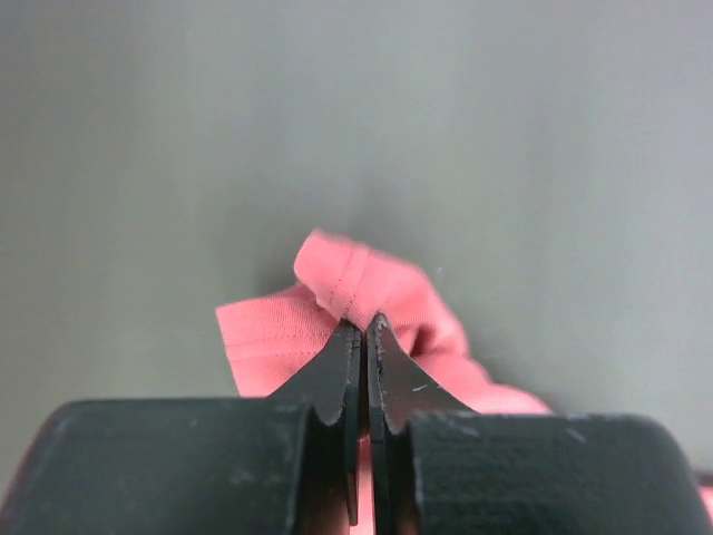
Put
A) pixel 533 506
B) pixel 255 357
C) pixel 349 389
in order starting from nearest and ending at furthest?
pixel 533 506, pixel 349 389, pixel 255 357

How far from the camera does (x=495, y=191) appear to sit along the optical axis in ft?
0.710

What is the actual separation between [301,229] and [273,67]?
7.5cm

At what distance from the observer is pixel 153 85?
0.626 ft

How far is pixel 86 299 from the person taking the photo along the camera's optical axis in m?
0.189

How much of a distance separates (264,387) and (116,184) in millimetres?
113

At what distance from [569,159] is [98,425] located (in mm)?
237

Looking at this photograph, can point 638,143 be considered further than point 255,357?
Yes

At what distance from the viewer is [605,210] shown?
0.226 meters

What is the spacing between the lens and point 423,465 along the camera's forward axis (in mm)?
31

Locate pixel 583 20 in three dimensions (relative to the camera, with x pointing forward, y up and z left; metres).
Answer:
(0.221, 0.127, -0.113)

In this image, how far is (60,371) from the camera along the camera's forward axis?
7.41 inches

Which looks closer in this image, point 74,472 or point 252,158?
point 74,472

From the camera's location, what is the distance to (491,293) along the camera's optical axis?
21.8cm

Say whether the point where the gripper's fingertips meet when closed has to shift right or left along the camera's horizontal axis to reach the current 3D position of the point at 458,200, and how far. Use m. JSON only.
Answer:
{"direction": "right", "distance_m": 0.046}

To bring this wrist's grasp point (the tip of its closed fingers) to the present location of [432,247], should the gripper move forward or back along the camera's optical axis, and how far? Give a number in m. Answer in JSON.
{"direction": "forward", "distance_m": 0.063}

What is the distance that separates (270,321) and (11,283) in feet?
0.394

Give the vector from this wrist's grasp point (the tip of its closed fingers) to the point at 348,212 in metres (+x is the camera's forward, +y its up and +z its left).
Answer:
(0.057, 0.045, 0.008)

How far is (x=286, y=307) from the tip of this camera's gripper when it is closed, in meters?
0.030

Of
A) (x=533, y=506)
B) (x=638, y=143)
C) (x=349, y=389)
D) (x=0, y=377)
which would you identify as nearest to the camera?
(x=533, y=506)

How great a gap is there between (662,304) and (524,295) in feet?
0.267

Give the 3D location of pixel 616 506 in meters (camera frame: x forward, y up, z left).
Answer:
(0.029, -0.016, -0.017)

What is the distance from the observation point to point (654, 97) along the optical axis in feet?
0.748

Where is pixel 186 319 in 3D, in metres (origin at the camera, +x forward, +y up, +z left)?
(0.196, -0.023, 0.079)

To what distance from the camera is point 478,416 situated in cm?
3.3

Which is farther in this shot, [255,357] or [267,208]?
[267,208]

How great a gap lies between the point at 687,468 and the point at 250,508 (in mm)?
32
